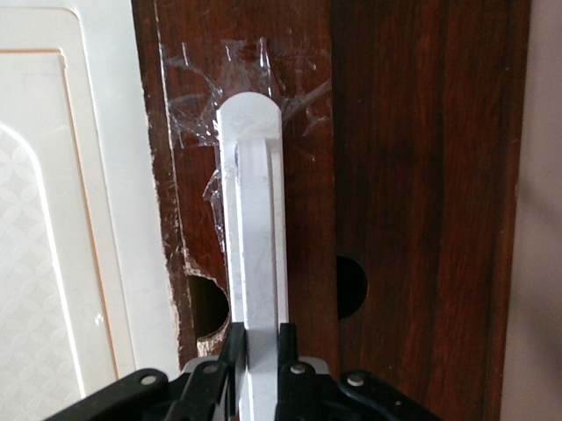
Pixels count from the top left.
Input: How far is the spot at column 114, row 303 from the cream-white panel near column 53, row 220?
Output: About 5.8 cm.
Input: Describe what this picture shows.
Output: A black gripper is at the lower end of a long white handle-like bar, which is in front of a dark brown wooden surface with two round holes and clear tape on it, next to a white panel.
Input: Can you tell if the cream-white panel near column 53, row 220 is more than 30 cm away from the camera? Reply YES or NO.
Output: NO
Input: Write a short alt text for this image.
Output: A robot gripper at a white bar against dark wood with clear tape.
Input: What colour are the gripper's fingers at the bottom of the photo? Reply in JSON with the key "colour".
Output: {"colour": "black"}
